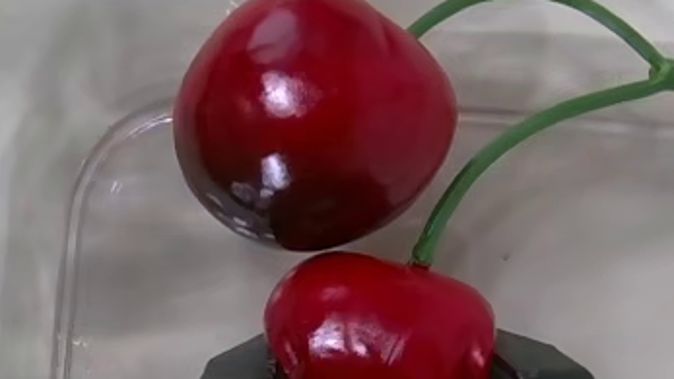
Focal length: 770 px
- Not the length, the width: how wide is the red cherry @ (313,113) (inches)? Format: JSON
- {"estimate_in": 1.2}
- Measure the straight-line distance from the red cherry @ (313,113) to the green stem @ (667,74). Measure in inches. Format: JSON
- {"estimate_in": 2.1}
- How far away from the viewer does the red cherry @ (313,113) sit (inches)? Format: JSON
- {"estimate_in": 3.2}
- What's the depth of the green stem @ (667,74) in this frame (inches)? Format: JSON
- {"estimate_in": 4.0}
